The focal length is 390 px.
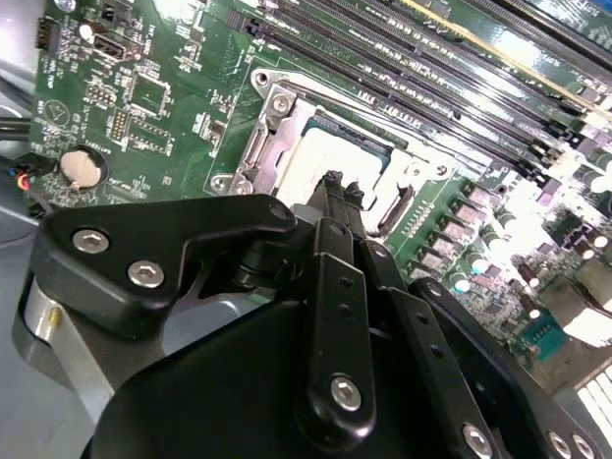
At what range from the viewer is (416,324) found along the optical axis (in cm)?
8.8

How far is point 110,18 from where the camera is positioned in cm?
15.7

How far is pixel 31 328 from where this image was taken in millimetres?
75

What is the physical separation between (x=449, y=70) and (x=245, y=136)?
95mm

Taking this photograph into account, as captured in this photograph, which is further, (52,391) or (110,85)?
(110,85)

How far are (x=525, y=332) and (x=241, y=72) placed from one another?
214mm

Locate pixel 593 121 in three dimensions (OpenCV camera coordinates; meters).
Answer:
(0.113, -0.043, 0.152)

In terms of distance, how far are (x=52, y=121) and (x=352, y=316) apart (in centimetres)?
18.6

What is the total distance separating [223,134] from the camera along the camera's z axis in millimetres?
186

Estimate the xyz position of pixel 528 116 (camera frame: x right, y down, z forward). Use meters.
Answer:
(0.098, -0.050, 0.170)

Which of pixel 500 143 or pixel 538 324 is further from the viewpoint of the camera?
pixel 538 324

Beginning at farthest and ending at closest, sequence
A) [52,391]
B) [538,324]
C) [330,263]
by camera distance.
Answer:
[538,324]
[52,391]
[330,263]

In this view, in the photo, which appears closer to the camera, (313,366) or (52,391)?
(313,366)

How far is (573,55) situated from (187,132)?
16.8 cm

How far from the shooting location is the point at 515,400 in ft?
0.28

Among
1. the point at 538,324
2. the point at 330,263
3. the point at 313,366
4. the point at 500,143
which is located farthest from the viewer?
the point at 538,324

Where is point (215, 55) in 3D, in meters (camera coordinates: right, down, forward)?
(-0.039, -0.076, 0.169)

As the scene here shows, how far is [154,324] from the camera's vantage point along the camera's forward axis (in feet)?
0.23

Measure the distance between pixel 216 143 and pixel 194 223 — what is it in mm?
108

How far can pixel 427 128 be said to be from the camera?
0.18m

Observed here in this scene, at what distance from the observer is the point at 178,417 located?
0.179 feet

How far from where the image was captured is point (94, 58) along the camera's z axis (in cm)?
17.3

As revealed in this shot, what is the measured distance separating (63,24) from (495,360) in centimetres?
20.8
